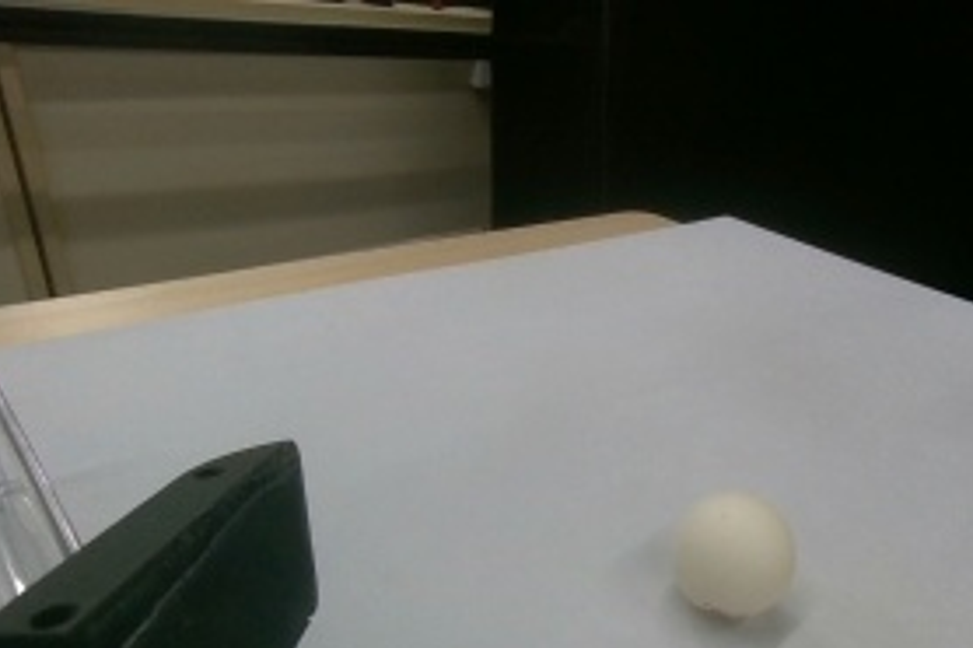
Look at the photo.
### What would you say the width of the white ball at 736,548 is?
3.5 centimetres

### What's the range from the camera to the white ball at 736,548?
22.8 centimetres

